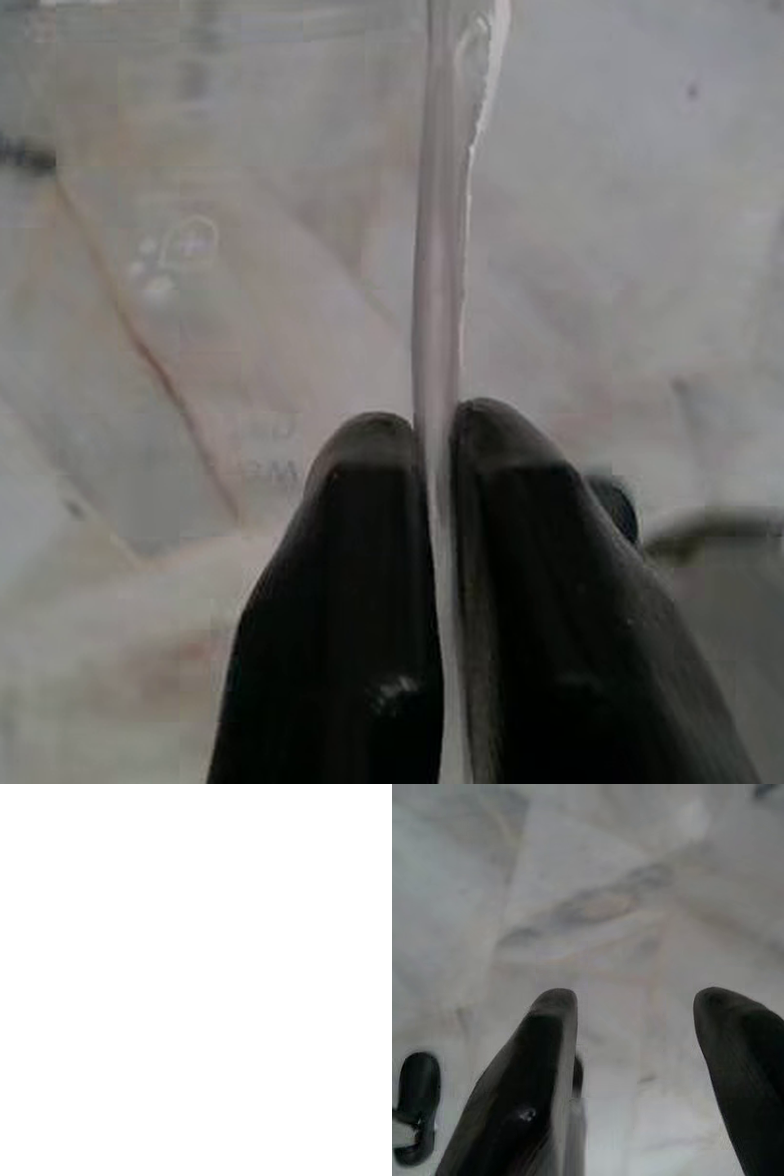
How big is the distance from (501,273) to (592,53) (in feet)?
0.722

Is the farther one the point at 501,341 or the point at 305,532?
the point at 501,341

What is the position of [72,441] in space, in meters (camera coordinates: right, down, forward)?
(-0.268, 0.041, 0.640)

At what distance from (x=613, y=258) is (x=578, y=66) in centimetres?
17.8

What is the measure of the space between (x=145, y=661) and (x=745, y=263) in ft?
1.958

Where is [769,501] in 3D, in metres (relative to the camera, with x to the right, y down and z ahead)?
(0.296, 0.085, 0.615)

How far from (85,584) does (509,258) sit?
45.1 cm

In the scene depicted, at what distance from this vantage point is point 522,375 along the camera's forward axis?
25.43 inches

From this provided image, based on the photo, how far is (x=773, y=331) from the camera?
2.075ft

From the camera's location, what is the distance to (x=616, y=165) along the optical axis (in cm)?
66.8

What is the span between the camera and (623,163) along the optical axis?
66.8cm

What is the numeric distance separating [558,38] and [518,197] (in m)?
0.156

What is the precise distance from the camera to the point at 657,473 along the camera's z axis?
62.8 cm

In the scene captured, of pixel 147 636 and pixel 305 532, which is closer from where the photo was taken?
pixel 305 532

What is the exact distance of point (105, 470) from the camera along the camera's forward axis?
0.646 metres

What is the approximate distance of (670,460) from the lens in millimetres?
628

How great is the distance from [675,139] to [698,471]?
285 mm

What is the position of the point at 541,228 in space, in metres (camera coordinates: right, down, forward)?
(0.126, -0.140, 0.662)

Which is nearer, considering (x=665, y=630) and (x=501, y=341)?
(x=665, y=630)

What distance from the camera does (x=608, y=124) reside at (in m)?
0.674

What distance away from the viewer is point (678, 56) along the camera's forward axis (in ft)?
2.233
